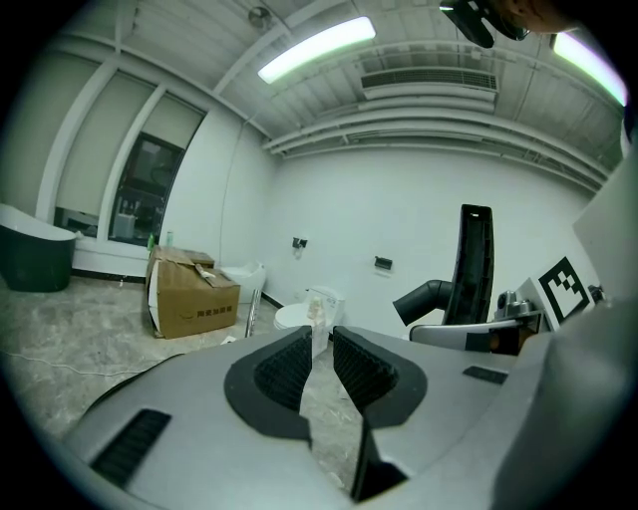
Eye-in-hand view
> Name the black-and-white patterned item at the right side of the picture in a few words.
A square fiducial marker
> Need the closer of the surface at <255, 237> and the surface at <441, 295> to the camera. Tell me briefly.
The nearer one is the surface at <441, 295>.
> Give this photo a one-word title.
Gripper
> How far is the surface at <217, 270> from where the picture was taken, in feet? Roughly is fine. Tell me briefly.
Depth: 5 feet.
> am i right that the point seen at <250, 320> is further from camera than the surface at <273, 270>
Return a boolean.
false
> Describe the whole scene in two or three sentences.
A wide-angle view looks past a grey and black gripper into a white-walled room with a mottled grey floor. A cardboard box, a dark tub with a white interior and a white toilet stand around the room, with windows and blinds on the left. Bright lights and exposed pipes run across the ceiling.
